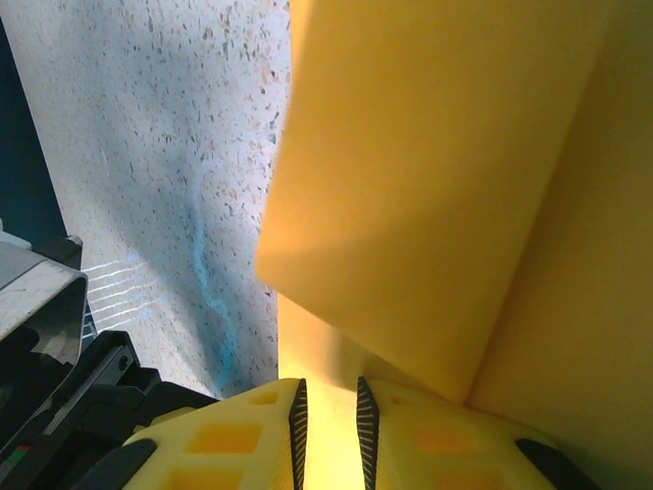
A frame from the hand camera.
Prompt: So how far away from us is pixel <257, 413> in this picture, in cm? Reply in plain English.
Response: I'd say 7.1 cm.

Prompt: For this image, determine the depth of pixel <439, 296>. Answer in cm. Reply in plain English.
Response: The depth is 6.9 cm.

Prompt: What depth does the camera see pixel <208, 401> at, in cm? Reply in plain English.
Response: Somewhere near 14.3 cm.

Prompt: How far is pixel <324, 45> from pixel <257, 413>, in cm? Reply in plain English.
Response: Around 6.9 cm, point to point.

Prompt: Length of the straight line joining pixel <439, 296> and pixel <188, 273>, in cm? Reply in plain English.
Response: I'd say 14.0 cm.

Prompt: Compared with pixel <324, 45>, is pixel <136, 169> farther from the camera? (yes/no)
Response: Yes

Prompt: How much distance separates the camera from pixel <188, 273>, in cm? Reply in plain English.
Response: The depth is 18.2 cm.

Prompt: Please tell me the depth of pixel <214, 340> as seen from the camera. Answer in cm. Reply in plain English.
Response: The camera is 17.9 cm from pixel <214, 340>.

